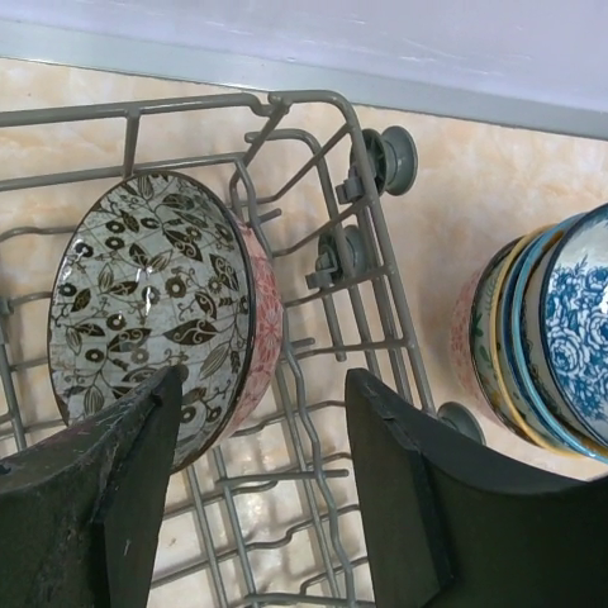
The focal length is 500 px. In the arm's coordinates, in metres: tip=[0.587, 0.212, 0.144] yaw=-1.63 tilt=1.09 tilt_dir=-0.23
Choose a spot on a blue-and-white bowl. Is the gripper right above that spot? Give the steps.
Blue-and-white bowl: at (607, 341)
Spot straight below the gripper: (254, 377)
Offset right in the picture: about 0.204 m
Offset up in the picture: about 0.024 m
Picture right, in the arm's axes = (cos(yaw), sin(yaw)) = (cos(-1.63), sin(-1.63)) = (-0.059, -0.998)
Picture up, in the arm's axes = (-sin(yaw), cos(yaw)) = (0.998, -0.059)
Move = offset right * picture right + offset up * picture up = 0.204 * (-0.059, -0.998) + 0.024 * (0.998, -0.059) = (0.012, -0.205) m
Target = tip + move = (0.587, 0.212) + (0.012, -0.205) = (0.599, 0.007) m
Distance to move = sqrt(0.012^2 + (-0.205)^2) = 0.205 m
Lined up (within 0.02 m)? 0.205 >= 0.02, so no
